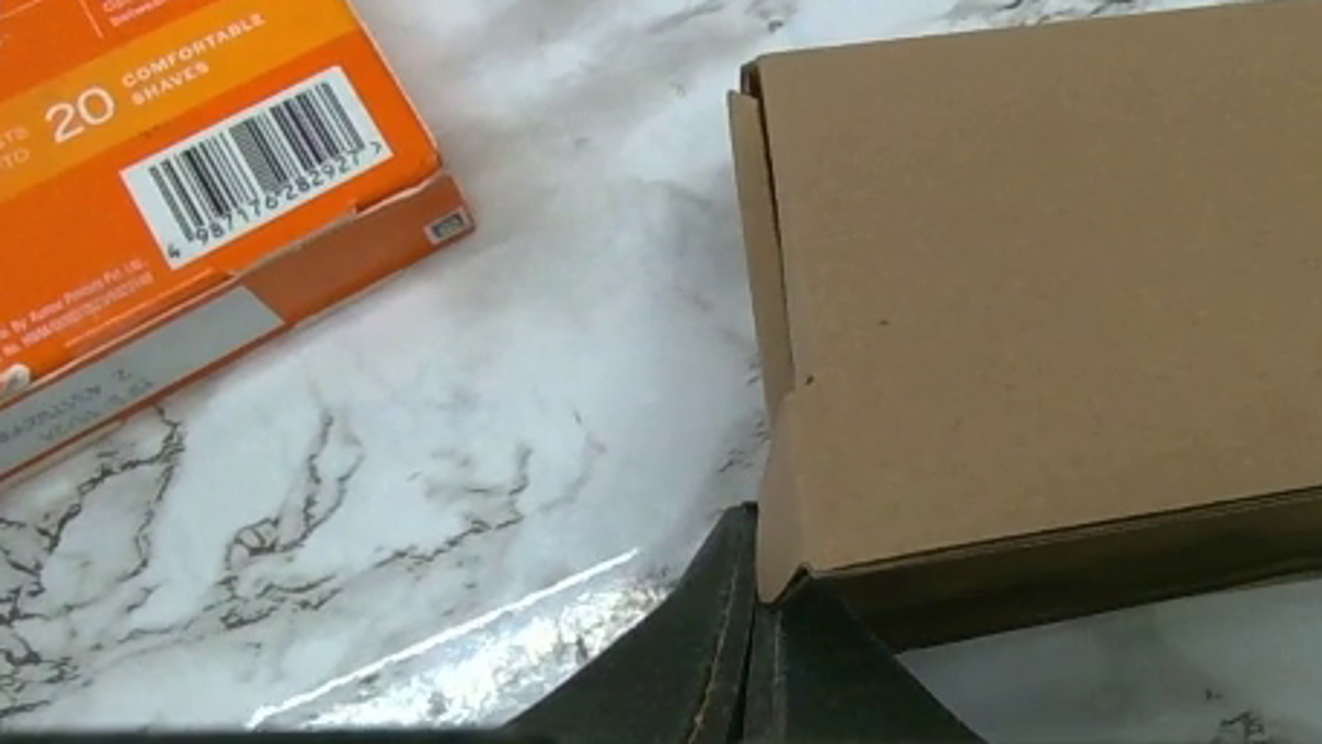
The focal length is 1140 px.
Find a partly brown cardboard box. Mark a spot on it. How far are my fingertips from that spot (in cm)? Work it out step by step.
Where the fingertips would meet: at (769, 542), depth ≈ 14.9 cm
Partly brown cardboard box: at (1161, 305), depth ≈ 11.9 cm
Forward = object depth - fingertip depth = 11.9 - 14.9 = -3.0 cm
Right of the fingertips ≈ 4.3 cm
Down from the fingertips ≈ -2.9 cm
Straight-line distance = sqrt(forward^2 + right^2 + down^2) = sqrt((-3.0)^2 + 4.3^2 + (-2.9)^2) = 6.0 cm
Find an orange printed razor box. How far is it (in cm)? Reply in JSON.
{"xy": [157, 151], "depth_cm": 16.6}
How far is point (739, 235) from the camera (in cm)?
19.4
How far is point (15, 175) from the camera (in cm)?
16.3
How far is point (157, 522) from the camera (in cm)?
17.6
